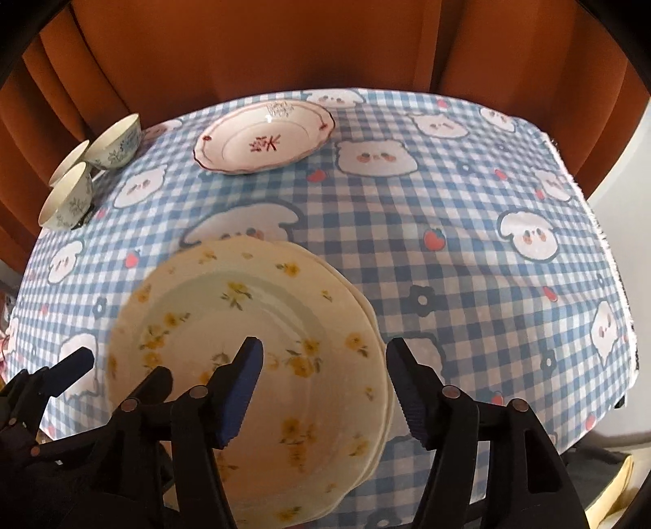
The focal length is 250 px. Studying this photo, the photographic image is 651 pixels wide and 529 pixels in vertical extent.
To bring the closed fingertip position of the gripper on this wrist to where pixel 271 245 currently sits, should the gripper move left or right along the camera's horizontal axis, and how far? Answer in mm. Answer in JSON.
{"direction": "left", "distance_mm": 37}

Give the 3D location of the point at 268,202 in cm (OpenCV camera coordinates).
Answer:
(-5.6, -7.7, 24.2)

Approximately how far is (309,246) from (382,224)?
0.072 meters

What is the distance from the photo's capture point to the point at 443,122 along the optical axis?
32.1 cm

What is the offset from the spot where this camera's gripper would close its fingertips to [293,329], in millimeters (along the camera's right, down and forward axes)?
(-21, -4, 32)

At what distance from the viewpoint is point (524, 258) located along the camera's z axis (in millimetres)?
210

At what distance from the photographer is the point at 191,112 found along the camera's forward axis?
367mm

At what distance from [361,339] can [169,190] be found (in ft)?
0.958

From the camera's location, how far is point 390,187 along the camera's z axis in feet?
0.820

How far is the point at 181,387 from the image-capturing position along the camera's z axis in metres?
0.152

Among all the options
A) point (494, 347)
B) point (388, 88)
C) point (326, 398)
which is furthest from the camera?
point (388, 88)

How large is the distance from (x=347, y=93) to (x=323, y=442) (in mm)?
474

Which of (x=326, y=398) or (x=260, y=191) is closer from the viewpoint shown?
(x=326, y=398)

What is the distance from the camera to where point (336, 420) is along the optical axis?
0.411ft

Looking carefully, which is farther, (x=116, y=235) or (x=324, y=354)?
(x=116, y=235)

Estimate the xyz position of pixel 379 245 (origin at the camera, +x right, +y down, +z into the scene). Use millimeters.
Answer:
(50, -29, 217)

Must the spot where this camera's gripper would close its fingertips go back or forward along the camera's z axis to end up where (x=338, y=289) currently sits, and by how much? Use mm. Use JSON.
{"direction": "forward", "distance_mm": 25}

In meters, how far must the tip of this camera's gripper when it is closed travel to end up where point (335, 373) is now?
0.021

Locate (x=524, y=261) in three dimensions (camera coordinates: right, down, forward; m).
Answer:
(0.220, -0.020, 0.208)

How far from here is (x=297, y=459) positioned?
12.2cm

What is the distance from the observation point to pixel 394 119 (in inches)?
12.52

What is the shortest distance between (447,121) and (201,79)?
44.2 cm

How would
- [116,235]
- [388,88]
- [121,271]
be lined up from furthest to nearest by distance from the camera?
1. [388,88]
2. [116,235]
3. [121,271]

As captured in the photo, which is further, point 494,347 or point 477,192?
point 477,192

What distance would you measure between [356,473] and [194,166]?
1.199 ft

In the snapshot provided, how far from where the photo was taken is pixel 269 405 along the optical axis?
0.148 metres

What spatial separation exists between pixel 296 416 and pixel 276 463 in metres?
0.035
